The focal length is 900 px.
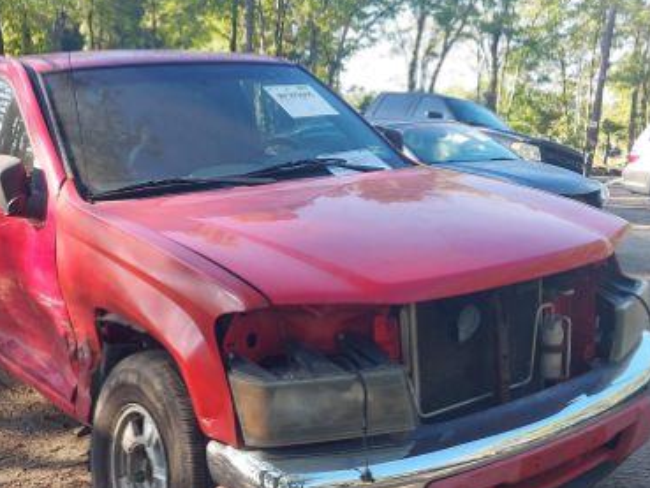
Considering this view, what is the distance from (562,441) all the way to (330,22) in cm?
3297

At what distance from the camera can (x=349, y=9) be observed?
3476 centimetres

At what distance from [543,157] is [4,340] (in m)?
10.9

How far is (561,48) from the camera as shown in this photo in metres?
44.4

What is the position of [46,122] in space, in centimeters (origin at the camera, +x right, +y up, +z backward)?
(-124, 54, -400)

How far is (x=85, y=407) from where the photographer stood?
3701 mm

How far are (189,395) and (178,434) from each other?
135 mm

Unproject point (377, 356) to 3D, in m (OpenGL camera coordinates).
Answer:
(0.17, -0.36, -2.88)

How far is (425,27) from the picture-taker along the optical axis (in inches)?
1599

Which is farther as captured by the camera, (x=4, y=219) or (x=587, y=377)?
(x=4, y=219)

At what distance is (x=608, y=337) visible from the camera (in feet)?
12.1

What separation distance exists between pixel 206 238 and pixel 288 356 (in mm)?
517

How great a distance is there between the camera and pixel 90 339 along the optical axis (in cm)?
358

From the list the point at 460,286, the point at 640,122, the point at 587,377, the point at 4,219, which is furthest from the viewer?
the point at 640,122

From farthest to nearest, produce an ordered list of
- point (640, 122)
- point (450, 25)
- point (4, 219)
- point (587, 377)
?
1. point (640, 122)
2. point (450, 25)
3. point (4, 219)
4. point (587, 377)

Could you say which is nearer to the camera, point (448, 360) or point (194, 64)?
point (448, 360)

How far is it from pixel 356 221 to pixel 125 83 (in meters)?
1.56

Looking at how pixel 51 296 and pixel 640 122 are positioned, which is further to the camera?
pixel 640 122

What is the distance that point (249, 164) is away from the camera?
4066mm

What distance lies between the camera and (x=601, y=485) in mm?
4153

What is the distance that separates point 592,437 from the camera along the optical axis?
3.22m

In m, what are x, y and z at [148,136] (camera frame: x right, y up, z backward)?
(-0.79, 0.48, -4.02)

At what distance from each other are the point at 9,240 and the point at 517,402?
8.08 feet
